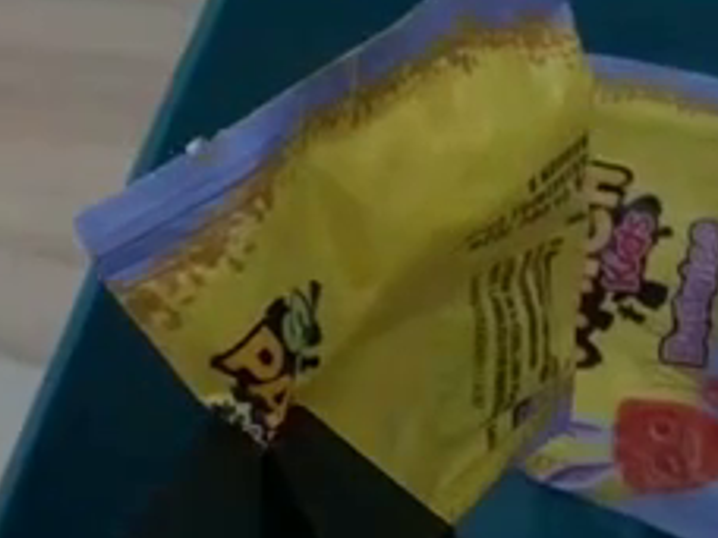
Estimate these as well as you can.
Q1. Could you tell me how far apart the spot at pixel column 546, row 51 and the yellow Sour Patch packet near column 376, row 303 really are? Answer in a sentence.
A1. Between the spot at pixel column 546, row 51 and the yellow Sour Patch packet near column 376, row 303, the distance is 3.6 cm.

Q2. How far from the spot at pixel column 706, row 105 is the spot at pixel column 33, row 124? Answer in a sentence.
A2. The straight-line distance between the spot at pixel column 33, row 124 and the spot at pixel column 706, row 105 is 15.6 cm.

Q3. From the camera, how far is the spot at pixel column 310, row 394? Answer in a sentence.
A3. The spot at pixel column 310, row 394 lies at roughly 10.5 cm from the camera.

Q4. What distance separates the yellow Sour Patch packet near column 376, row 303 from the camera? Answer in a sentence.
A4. From where the picture was taken, the yellow Sour Patch packet near column 376, row 303 is about 10.9 cm away.

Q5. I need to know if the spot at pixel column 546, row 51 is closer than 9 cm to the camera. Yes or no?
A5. No.

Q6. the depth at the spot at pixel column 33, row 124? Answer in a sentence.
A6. Measured from the camera, the spot at pixel column 33, row 124 is 25.7 cm away.

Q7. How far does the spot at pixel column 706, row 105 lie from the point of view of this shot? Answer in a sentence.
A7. The camera is separated from the spot at pixel column 706, row 105 by 19.7 cm.

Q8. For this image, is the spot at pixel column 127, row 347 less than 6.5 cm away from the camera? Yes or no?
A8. No.

